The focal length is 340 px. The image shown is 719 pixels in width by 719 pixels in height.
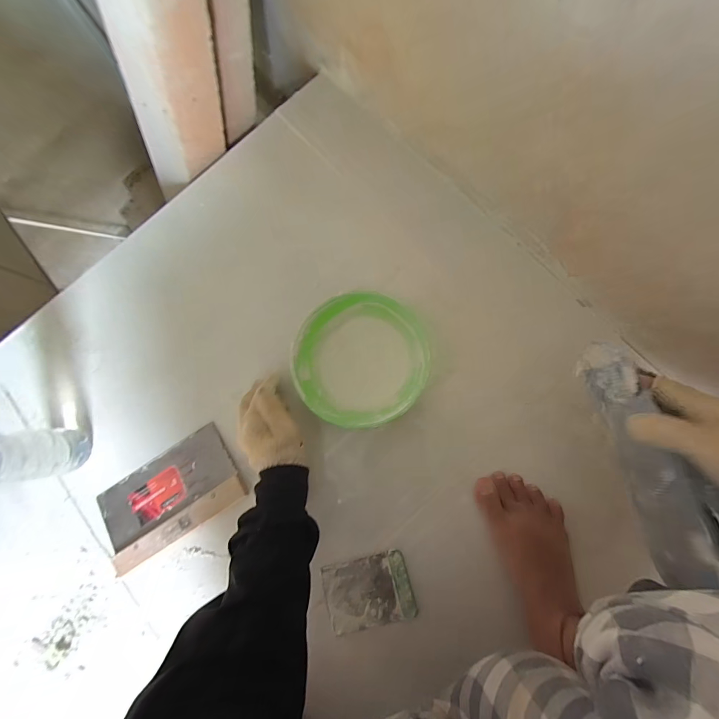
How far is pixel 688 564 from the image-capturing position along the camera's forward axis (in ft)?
0.879

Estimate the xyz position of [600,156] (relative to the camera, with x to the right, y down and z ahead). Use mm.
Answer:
(220, -185, 307)

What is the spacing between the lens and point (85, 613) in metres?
0.457

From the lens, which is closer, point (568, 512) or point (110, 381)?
point (568, 512)

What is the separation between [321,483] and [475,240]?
1.409 feet

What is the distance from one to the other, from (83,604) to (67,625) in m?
0.034

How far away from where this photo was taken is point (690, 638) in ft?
0.451

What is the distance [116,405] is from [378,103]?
60.9 centimetres

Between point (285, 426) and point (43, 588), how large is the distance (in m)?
0.519

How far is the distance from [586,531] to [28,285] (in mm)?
1266

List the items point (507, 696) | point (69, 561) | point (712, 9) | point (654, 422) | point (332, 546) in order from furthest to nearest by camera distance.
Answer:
point (69, 561) > point (332, 546) > point (654, 422) > point (507, 696) > point (712, 9)

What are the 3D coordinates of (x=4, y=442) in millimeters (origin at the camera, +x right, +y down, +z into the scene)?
(-393, 92, 373)

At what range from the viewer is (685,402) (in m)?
0.300

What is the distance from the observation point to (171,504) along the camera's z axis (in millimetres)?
465

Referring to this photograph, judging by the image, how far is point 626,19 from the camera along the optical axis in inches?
9.06

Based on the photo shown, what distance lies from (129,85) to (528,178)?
0.638 m

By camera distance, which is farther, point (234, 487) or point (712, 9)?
point (234, 487)

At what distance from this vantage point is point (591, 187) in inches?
13.22

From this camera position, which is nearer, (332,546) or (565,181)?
(565,181)

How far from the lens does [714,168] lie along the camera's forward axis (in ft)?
0.807

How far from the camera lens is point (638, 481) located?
1.087 feet

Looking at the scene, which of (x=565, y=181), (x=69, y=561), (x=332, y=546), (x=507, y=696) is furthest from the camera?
(x=69, y=561)

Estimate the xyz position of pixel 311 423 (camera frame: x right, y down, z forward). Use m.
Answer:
(-0.067, 0.089, 0.469)
